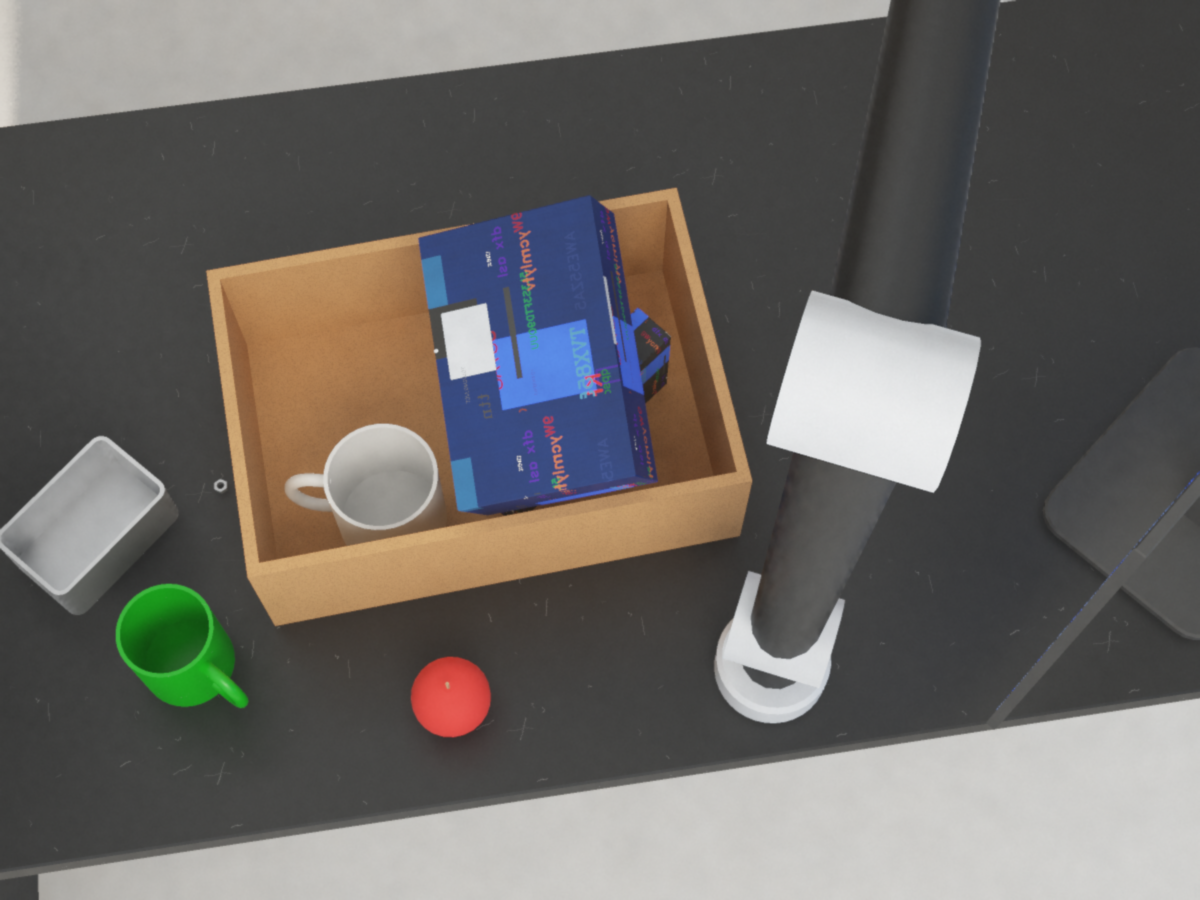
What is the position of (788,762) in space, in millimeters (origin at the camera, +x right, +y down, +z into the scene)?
(221, 367, 2048)

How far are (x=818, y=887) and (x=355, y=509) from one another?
855 mm

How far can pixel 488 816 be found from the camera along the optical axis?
6.636ft

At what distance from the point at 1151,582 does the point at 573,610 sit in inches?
18.21

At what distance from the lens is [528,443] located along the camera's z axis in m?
1.271

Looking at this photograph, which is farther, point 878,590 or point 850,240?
point 878,590

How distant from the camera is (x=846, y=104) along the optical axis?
5.190 ft

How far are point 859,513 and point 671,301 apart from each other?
0.673 metres

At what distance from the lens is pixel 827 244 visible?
5.005 ft

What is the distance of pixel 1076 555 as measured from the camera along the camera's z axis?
4.641 ft

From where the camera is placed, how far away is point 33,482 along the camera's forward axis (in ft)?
4.712

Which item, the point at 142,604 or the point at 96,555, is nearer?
the point at 142,604

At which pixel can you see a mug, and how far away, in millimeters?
[377,485], 1429 millimeters

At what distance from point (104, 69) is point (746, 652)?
1.563 m

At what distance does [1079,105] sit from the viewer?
5.191 ft

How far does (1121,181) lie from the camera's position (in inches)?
61.08

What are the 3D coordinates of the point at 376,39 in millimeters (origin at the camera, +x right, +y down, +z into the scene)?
(-313, -574, 2443)

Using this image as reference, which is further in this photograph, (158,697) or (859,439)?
(158,697)
